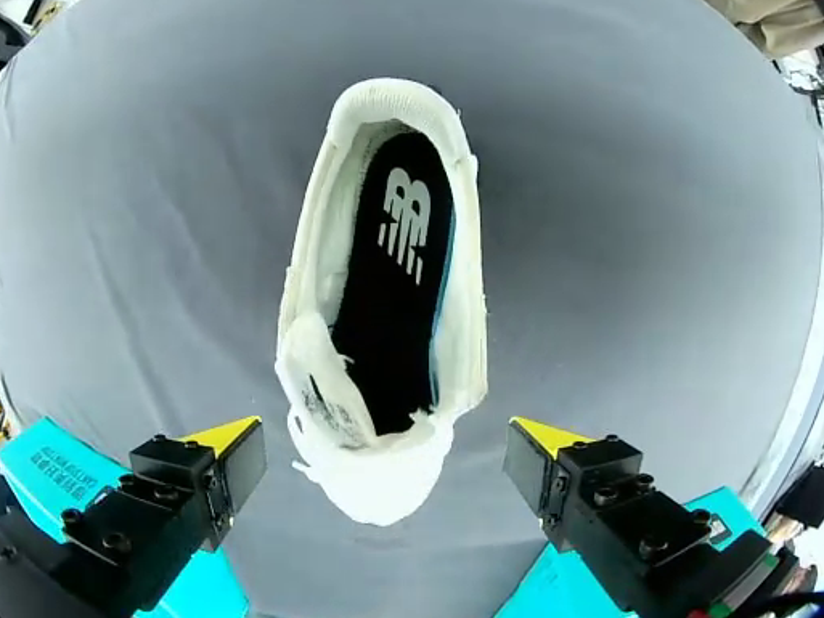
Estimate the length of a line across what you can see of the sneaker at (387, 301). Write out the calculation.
Real size ≈ 8.4 cm
Edges: (281, 301), (484, 301)
Size in pixels = 484 − 281 = 203 px
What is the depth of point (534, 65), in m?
0.186
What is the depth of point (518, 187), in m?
0.207
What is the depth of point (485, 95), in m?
0.195
